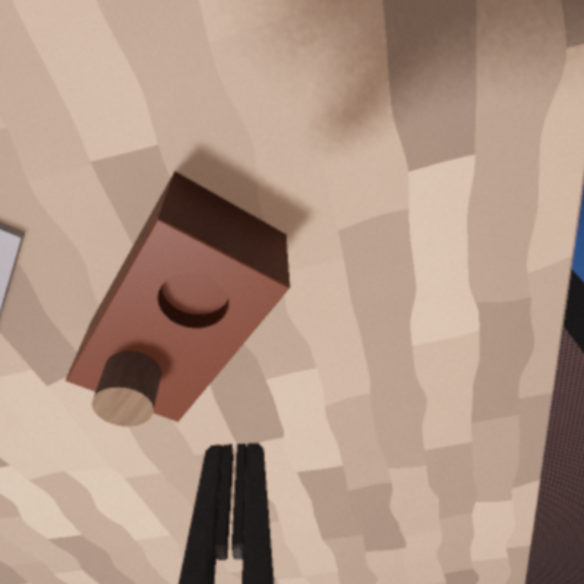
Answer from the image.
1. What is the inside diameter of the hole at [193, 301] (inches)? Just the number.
1.1
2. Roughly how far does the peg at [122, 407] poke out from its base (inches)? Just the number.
0.8
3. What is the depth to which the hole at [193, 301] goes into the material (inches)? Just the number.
0.3
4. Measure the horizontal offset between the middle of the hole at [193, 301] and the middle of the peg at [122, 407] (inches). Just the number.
1.8
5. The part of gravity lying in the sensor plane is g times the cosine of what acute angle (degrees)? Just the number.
53
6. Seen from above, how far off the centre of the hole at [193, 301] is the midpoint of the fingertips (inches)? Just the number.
1.0
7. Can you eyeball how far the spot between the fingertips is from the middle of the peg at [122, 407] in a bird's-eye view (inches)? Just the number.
2.8
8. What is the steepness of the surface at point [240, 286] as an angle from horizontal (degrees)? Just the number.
0
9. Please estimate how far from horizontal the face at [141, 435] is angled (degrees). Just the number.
0
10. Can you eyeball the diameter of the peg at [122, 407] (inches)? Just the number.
0.9
